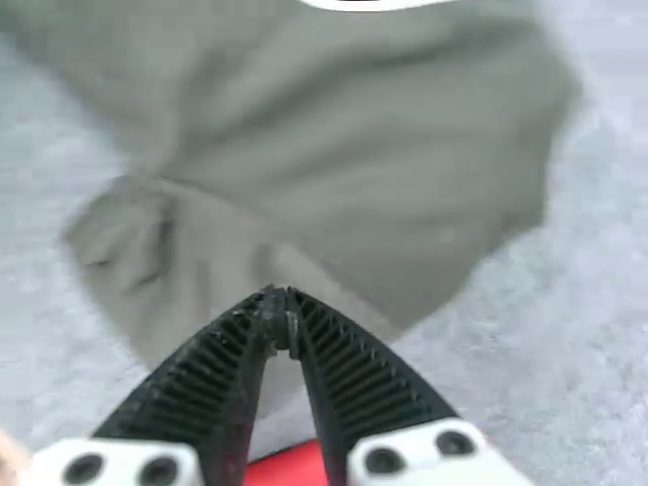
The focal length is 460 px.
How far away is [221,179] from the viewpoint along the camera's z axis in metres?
0.189

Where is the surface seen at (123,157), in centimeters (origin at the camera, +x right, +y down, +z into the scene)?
(-7.6, -3.1, 18.1)

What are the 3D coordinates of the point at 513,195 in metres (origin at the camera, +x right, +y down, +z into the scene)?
(0.090, -0.019, 0.213)

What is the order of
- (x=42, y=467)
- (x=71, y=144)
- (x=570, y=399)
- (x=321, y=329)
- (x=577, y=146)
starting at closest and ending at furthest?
(x=42, y=467) < (x=321, y=329) < (x=71, y=144) < (x=577, y=146) < (x=570, y=399)

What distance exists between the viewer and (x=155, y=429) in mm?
82

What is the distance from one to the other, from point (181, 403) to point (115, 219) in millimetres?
120

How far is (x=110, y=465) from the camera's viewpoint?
72mm

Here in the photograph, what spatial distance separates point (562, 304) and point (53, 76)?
24.9 cm

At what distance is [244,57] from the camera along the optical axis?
0.582 feet

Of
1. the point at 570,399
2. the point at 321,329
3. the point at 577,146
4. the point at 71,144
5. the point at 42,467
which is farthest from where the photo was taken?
the point at 570,399

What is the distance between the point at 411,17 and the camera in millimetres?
184

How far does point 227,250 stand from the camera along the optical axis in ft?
0.647

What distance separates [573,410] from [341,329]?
21.2cm

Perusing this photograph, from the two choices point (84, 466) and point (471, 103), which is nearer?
point (84, 466)

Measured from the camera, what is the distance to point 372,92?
18.9 cm

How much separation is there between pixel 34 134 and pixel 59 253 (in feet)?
0.155

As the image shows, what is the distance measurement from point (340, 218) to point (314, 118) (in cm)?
4.4

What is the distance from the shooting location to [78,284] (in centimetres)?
19.0

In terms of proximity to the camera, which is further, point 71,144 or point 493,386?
point 493,386

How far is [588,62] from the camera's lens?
20.1cm

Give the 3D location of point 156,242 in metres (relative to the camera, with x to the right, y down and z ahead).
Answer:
(-0.067, 0.003, 0.191)

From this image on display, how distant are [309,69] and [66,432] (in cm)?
19.0

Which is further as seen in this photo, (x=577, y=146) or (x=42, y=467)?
(x=577, y=146)
